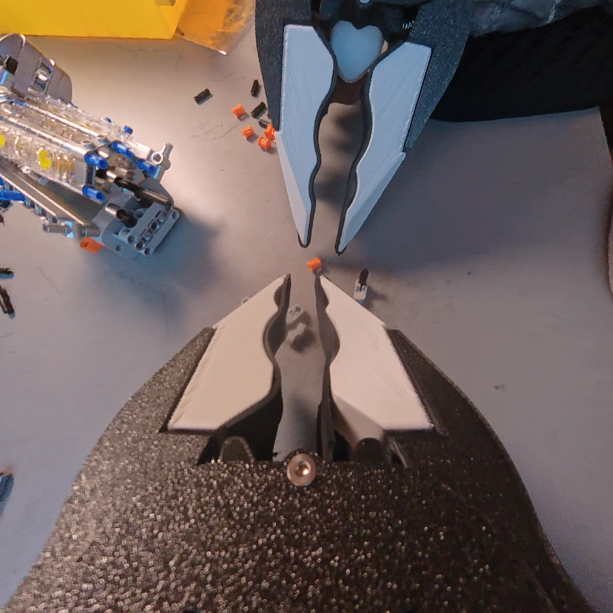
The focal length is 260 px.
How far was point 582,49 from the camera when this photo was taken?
0.19m

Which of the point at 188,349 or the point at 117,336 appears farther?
the point at 117,336

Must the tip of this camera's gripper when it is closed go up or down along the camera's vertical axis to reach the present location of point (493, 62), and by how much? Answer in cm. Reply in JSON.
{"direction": "up", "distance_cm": 16.9}

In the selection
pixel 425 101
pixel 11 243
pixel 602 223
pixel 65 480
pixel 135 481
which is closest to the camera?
pixel 135 481

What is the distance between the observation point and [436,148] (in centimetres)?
20.0

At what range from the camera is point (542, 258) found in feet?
0.56

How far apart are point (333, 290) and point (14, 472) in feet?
0.70

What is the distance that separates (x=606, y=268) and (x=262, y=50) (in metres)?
0.24

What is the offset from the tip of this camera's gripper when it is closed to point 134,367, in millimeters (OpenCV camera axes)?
(-110, 54, 13)

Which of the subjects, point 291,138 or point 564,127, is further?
point 564,127

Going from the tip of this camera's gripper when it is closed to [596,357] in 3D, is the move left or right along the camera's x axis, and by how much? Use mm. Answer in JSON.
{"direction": "right", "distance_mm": 172}

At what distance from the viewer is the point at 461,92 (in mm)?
193

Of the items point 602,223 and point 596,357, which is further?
point 602,223

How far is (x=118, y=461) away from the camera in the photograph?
57 mm

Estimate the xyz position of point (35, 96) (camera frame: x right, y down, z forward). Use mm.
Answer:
(-158, -122, 150)

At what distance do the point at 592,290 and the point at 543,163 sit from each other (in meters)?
0.10

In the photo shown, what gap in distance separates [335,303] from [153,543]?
3.49 inches

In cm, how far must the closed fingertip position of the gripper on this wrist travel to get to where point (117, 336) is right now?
13.2

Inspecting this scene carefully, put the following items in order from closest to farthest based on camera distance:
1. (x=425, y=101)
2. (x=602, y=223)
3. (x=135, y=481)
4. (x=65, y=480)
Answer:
(x=135, y=481), (x=425, y=101), (x=65, y=480), (x=602, y=223)

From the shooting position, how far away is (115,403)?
16.0cm

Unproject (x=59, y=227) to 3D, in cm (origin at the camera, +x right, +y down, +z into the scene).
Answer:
(-12.2, -3.9, 12.7)

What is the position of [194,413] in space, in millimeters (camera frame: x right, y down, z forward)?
(-29, 28, 67)

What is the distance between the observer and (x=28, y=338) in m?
0.17

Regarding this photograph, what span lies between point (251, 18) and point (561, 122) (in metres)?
0.29

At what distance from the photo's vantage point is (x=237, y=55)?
0.786ft

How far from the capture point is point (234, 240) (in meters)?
0.19

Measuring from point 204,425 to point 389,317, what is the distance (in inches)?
5.16
